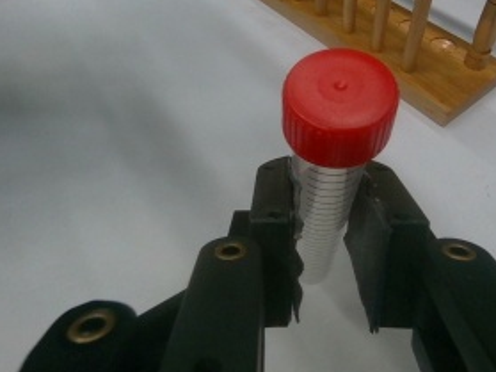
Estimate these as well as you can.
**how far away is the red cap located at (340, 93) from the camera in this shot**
6.1 centimetres.

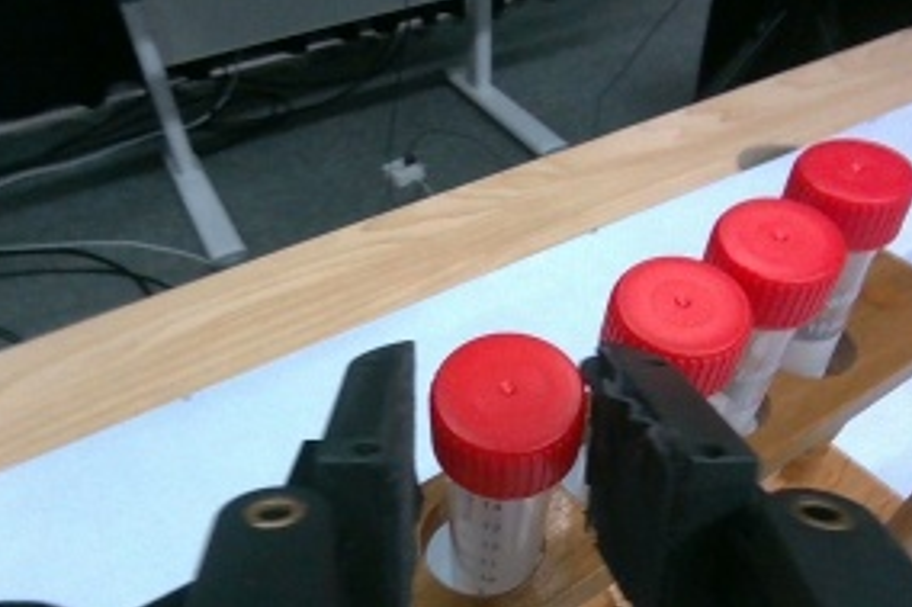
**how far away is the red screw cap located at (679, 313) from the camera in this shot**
8.9 centimetres.

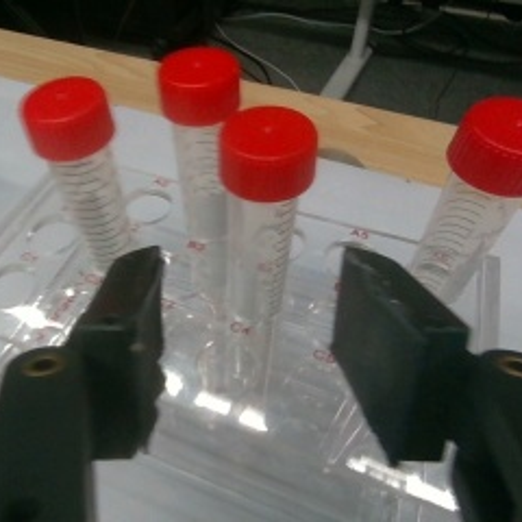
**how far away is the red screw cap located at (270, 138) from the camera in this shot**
9.3 centimetres.

